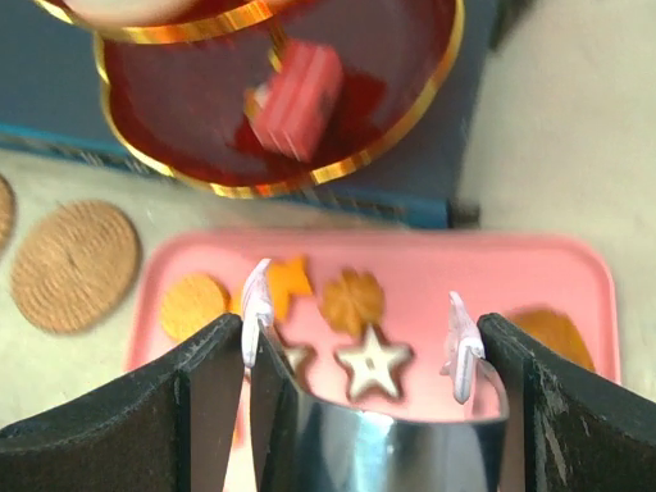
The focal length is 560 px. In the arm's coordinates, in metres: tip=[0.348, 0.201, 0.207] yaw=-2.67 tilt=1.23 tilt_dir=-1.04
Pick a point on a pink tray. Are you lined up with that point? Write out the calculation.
Pink tray: pixel (513, 272)
Spot straight below the gripper: (411, 397)
Gap right in the picture ≈ 0.066 m
Gap up in the picture ≈ 0.077 m
Picture right, in the arm's axes = (cos(yaw), sin(yaw)) = (cos(-2.67), sin(-2.67)) = (-0.891, -0.454)
Picture up, in the arm's axes = (-sin(yaw), cos(yaw)) = (0.454, -0.891)
Move = gap right × picture right + gap up × picture up = 0.066 × (-0.891, -0.454) + 0.077 × (0.454, -0.891) = (-0.024, -0.099) m
Target = tip + move = (0.348, 0.201) + (-0.024, -0.099) = (0.324, 0.102) m
Distance to move = √((-0.024)² + (-0.099)²) = 0.102 m
Lined up (within 0.02 m)? 0.102 ≥ 0.02, so no
